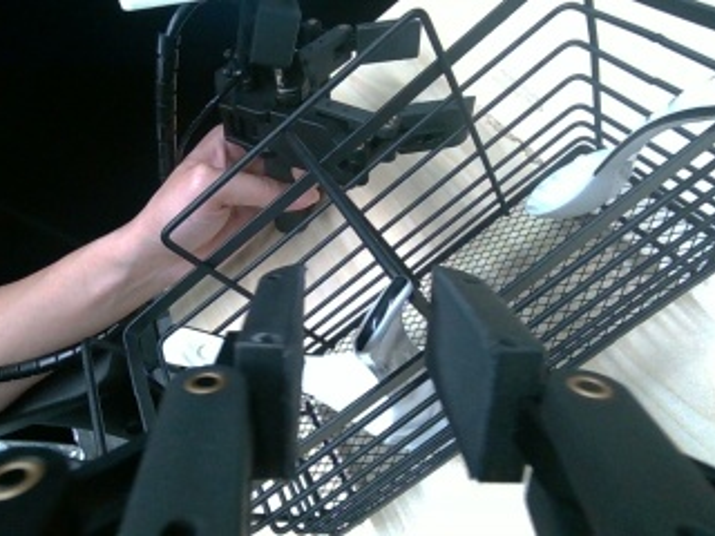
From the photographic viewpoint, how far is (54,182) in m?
1.079

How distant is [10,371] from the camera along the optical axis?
0.980ft

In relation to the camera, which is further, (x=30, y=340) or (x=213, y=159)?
(x=30, y=340)

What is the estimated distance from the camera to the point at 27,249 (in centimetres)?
116.6

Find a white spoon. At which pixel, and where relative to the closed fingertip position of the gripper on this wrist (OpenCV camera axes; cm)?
[570,186], offset (8.6, -3.9, 9.0)

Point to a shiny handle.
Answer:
(389,322)

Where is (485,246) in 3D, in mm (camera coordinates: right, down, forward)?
(70, -12, 274)

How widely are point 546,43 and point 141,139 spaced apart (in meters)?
1.011

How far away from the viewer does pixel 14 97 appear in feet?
2.917

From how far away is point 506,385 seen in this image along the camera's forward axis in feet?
0.235

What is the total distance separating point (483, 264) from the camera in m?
0.270

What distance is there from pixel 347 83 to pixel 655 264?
0.251 meters

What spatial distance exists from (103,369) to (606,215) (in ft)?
1.055

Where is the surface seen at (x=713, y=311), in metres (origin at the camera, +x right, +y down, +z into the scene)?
(0.150, 0.018, 0.216)

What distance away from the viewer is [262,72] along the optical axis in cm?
24.4

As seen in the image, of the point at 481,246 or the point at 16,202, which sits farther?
the point at 16,202

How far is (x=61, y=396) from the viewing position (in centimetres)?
32.5

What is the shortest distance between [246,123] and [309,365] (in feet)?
0.415

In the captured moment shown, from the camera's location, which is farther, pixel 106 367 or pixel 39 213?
pixel 39 213
